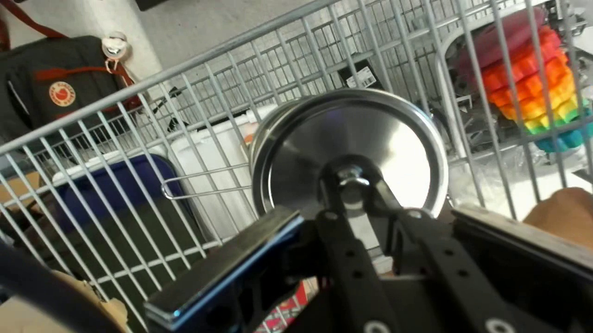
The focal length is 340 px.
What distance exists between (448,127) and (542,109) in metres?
0.158

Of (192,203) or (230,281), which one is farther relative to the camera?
(192,203)

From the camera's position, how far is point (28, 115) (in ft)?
2.969

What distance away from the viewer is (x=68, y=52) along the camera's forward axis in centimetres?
93.2

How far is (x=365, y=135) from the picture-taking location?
0.630 ft

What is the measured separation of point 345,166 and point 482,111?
1.906 ft

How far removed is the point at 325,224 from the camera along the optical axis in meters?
0.124

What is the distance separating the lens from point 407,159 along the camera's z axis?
0.194 metres

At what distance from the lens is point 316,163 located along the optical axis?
197 mm

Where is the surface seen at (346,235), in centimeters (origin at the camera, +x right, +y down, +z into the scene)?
(1.7, 2.3, 11.5)

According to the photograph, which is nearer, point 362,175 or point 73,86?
point 362,175

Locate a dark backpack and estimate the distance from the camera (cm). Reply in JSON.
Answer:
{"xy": [28, 77], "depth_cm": 89.7}

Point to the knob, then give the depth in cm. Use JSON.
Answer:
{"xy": [354, 194], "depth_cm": 16.8}

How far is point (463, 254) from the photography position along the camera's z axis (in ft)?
0.322

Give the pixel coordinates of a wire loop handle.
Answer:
[211,192]

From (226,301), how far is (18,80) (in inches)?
43.22

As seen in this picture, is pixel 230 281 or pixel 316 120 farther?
pixel 316 120

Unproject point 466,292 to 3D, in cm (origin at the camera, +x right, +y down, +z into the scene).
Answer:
(4.1, 3.0, 8.1)

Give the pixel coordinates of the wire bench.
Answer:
[159, 77]

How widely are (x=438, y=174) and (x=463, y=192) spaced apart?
1.920 ft

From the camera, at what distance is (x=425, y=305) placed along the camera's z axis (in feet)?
0.287
